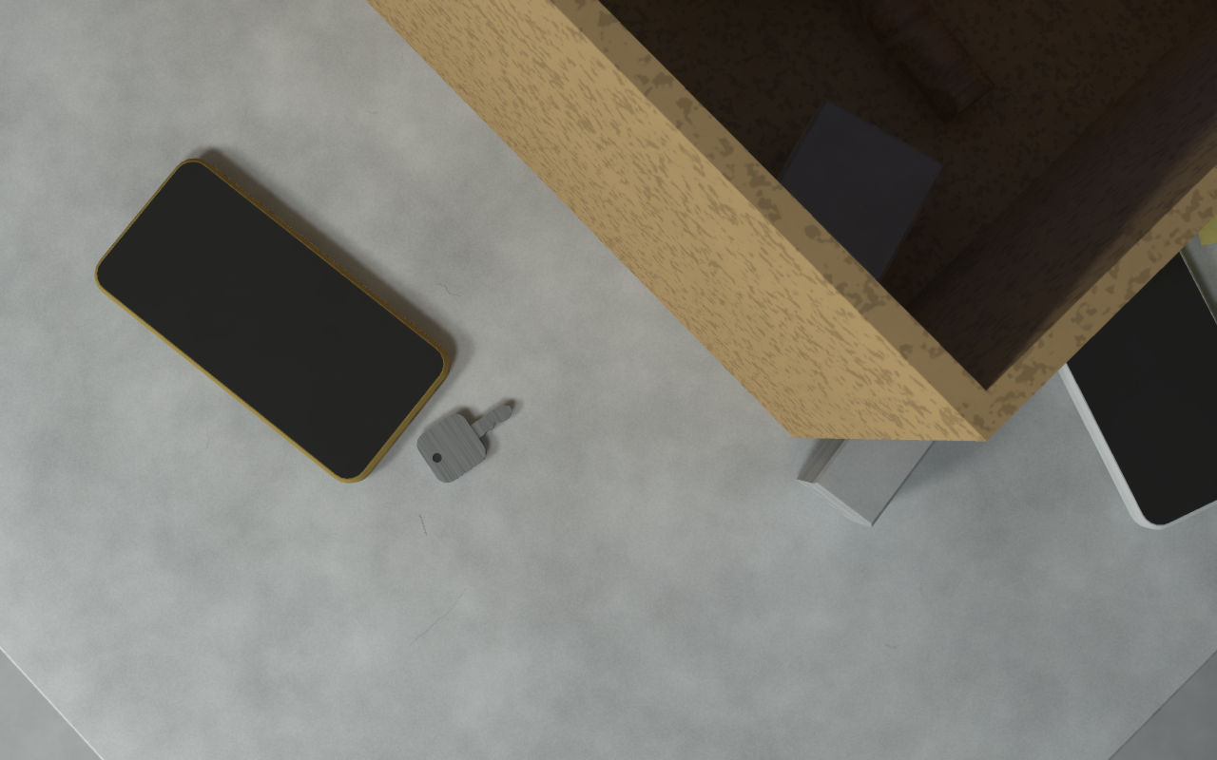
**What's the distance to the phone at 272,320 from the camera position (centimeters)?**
41.8

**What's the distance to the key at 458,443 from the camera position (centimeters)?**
41.9

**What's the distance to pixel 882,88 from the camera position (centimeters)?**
42.7

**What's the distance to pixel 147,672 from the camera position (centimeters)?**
41.8

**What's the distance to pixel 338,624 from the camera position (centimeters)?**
41.9

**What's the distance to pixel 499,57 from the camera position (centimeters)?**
29.6

